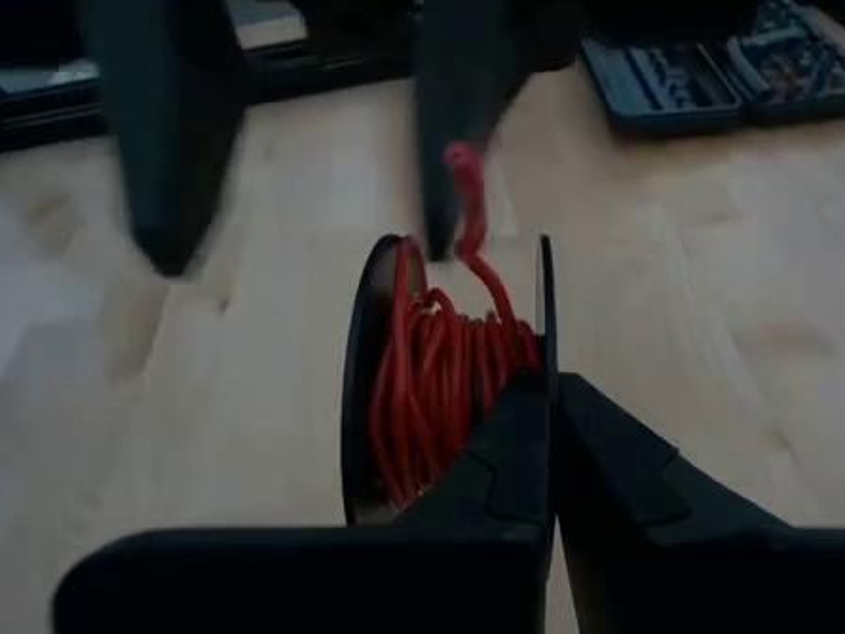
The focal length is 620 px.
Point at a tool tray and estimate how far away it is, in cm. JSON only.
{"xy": [680, 90], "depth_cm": 43.6}
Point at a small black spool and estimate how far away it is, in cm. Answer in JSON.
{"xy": [363, 498], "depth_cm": 10.7}
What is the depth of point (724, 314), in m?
0.309
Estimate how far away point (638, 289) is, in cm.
32.6
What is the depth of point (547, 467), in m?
0.071
